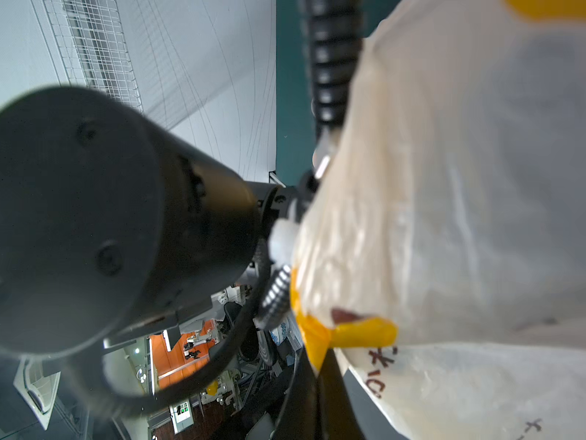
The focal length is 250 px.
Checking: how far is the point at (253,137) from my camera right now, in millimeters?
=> Around 712 mm.
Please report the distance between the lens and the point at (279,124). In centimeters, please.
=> Around 69.7 cm.
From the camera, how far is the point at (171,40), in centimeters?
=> Around 54.1 cm.
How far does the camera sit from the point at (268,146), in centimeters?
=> Around 74.6 cm.
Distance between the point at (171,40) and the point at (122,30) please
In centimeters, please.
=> Around 8.4 cm.
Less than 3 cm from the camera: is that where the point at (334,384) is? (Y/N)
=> N.
